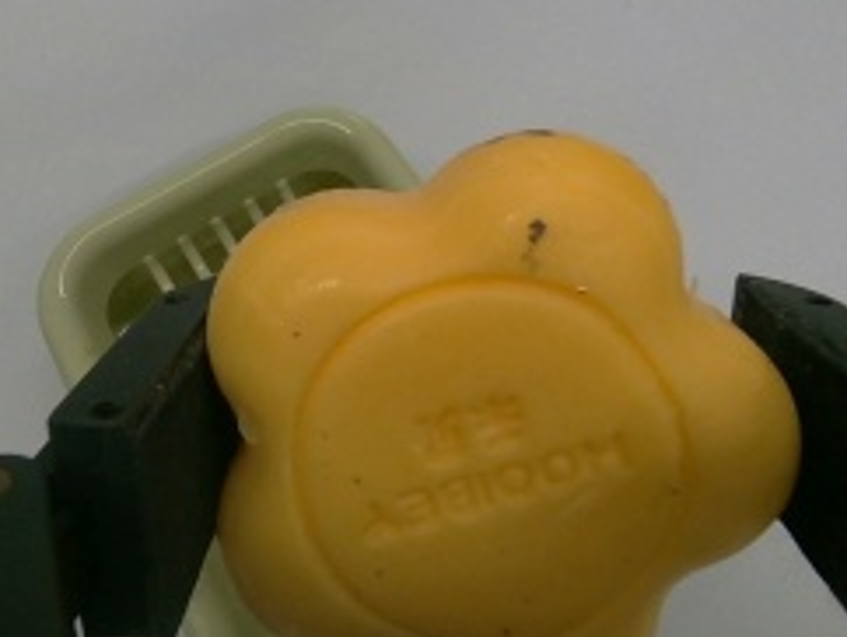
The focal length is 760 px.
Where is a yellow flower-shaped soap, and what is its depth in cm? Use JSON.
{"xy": [523, 421], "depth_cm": 6.9}
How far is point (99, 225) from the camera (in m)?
0.164
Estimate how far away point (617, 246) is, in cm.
6.9
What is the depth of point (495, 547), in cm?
7.1
